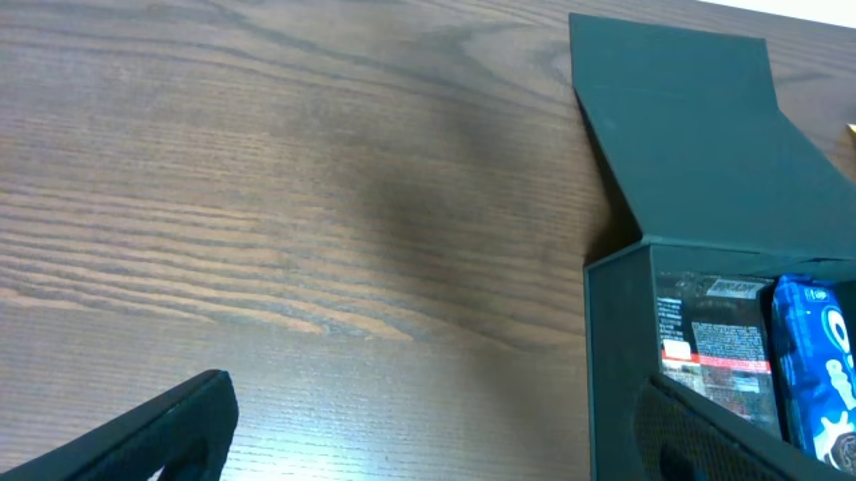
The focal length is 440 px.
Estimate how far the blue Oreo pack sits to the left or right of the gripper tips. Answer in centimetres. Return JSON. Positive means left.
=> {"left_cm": -26.7}
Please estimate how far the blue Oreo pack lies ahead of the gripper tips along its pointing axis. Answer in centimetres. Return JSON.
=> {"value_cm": 17.5}
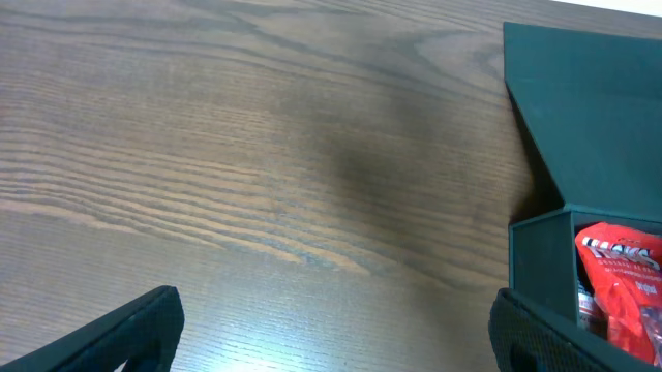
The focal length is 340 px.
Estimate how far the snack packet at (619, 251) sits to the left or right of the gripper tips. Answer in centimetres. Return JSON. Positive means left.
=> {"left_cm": -23.4}
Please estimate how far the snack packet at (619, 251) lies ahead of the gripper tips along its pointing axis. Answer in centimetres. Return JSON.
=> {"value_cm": 15.0}
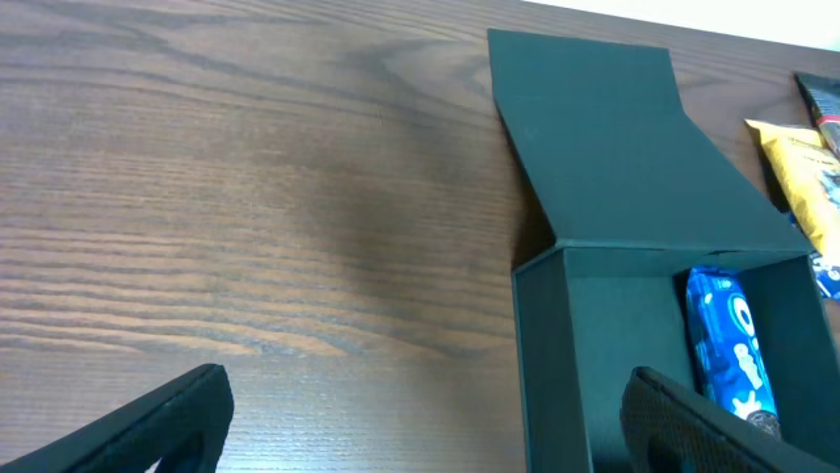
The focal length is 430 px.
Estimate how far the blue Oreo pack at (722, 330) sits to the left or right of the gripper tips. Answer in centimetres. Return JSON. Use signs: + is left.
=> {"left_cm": -22.5}
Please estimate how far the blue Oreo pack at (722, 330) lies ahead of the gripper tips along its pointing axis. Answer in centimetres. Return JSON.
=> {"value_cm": 18.4}
